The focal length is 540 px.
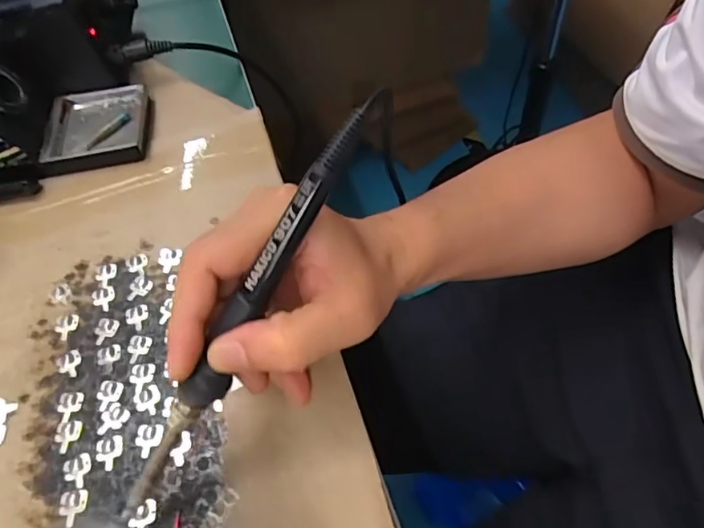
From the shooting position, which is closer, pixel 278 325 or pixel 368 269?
pixel 278 325

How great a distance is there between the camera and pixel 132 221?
0.364m

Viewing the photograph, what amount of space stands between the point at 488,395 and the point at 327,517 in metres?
0.202

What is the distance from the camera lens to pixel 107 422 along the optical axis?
29.8cm

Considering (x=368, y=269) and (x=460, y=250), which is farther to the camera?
(x=460, y=250)

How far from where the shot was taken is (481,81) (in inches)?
51.81

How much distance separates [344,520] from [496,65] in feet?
4.205

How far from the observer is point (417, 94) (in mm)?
1214

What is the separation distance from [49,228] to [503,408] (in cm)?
34.9

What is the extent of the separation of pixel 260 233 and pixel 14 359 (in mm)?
185

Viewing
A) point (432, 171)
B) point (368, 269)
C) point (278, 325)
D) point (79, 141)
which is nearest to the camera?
point (278, 325)

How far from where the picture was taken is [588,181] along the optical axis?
1.086 ft

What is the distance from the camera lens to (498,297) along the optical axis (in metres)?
0.426

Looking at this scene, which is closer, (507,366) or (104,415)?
(104,415)

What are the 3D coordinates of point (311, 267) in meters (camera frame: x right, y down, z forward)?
(-0.018, 0.001, 0.245)

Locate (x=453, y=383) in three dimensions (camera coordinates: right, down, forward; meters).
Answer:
(0.081, 0.092, 0.431)

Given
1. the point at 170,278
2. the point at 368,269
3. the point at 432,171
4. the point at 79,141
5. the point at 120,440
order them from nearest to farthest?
the point at 368,269 < the point at 120,440 < the point at 170,278 < the point at 79,141 < the point at 432,171

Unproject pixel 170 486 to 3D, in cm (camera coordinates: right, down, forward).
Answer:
(-8.7, 10.7, 27.9)

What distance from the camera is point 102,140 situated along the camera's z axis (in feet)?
1.280

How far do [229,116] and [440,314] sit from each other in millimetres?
225

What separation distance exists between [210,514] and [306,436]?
54mm

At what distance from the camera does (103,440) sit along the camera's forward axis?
29.3cm

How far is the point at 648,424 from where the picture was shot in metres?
0.397
